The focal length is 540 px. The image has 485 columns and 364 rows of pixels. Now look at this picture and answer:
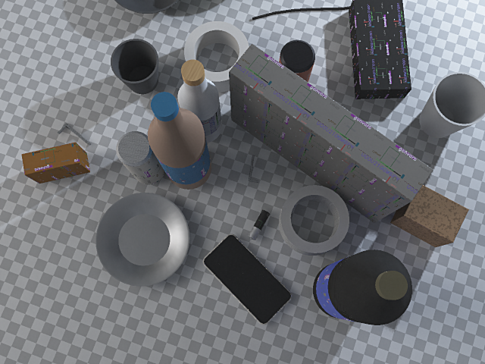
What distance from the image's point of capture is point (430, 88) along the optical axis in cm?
94.3

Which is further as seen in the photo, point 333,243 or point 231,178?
point 231,178

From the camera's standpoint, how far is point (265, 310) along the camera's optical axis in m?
0.85

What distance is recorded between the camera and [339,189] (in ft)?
2.82

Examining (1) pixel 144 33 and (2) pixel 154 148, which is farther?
(1) pixel 144 33

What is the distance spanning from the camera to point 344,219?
846 millimetres

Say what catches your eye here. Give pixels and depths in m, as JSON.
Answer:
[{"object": "phone", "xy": [247, 279], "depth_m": 0.865}]

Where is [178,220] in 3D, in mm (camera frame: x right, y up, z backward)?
(-104, -62, -878)

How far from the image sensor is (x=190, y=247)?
884 mm

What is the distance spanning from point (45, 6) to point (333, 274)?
0.70 metres

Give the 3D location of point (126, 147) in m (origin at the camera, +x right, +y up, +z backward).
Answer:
(-0.166, 0.050, -0.780)

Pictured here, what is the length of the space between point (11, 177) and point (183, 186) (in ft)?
0.95

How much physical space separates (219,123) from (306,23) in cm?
25.9

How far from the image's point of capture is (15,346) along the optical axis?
0.85 meters

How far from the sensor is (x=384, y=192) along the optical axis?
0.73m

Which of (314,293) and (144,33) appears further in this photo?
(144,33)

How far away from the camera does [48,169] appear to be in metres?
0.84

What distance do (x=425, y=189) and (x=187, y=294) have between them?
0.41 m
